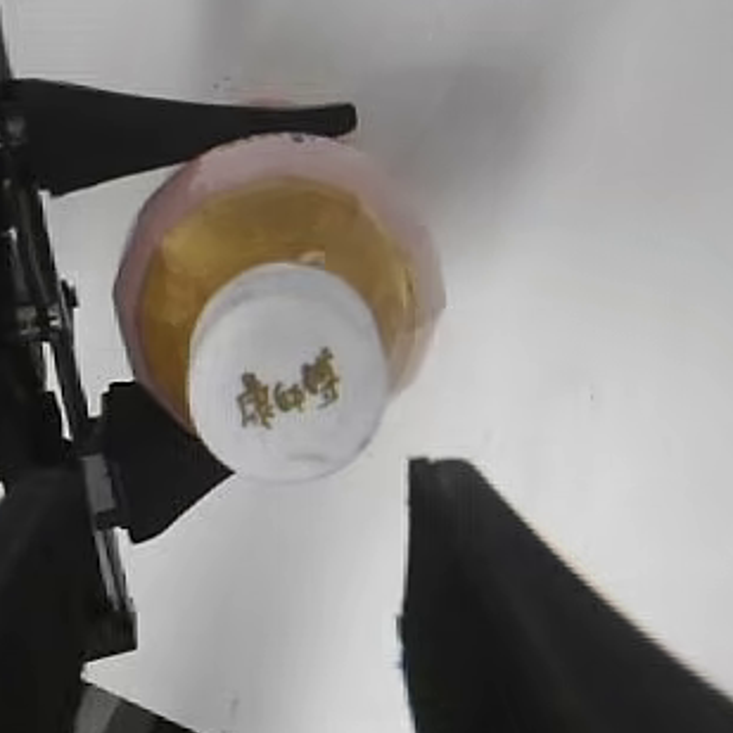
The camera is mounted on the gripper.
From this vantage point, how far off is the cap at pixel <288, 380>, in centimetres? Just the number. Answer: 17.6
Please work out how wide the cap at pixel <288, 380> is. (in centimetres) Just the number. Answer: 3.1
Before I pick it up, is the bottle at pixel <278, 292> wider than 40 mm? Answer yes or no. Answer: yes
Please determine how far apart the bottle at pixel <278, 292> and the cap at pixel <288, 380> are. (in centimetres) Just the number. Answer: 1.3
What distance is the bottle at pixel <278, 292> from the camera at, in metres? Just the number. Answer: 0.177
